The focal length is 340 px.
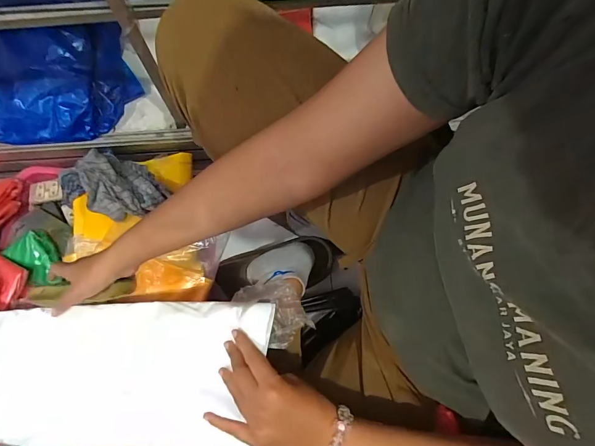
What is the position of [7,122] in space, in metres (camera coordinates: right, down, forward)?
(-0.468, -0.162, 0.524)

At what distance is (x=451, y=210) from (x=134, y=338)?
0.404 m

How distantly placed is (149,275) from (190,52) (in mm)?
335

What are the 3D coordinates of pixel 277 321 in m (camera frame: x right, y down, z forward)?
(-0.024, 0.112, 0.388)

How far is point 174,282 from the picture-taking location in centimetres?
50.8

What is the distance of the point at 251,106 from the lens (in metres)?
0.328

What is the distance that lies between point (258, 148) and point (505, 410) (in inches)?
10.50

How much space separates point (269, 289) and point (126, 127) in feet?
1.354

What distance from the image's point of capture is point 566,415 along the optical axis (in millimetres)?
199

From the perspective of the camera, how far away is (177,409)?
0.399m

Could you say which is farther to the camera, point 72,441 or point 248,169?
point 72,441

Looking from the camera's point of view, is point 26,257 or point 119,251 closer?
point 119,251

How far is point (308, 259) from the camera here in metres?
0.563

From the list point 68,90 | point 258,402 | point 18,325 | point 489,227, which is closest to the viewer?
point 489,227

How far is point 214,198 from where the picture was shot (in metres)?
0.330

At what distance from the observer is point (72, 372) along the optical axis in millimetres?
432

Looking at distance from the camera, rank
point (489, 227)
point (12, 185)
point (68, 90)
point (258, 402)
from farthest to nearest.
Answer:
point (12, 185) > point (68, 90) > point (258, 402) > point (489, 227)

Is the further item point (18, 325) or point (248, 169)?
point (18, 325)

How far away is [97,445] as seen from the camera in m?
0.400

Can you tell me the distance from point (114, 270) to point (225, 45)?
0.910 ft

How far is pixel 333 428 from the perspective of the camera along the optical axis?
0.313 m

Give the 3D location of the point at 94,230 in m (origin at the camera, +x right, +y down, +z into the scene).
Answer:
(-0.331, 0.013, 0.537)

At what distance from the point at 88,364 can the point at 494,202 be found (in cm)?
49.3
